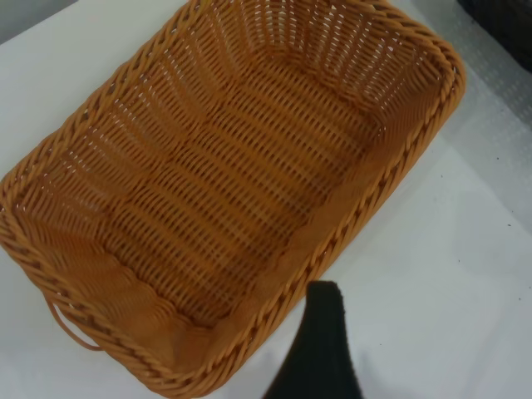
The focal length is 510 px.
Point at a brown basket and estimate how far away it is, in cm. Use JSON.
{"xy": [176, 216], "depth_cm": 41.7}
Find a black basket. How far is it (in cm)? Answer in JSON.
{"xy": [507, 18], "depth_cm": 43.6}
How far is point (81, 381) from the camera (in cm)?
38.9
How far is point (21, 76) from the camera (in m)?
0.455
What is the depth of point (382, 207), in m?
0.430
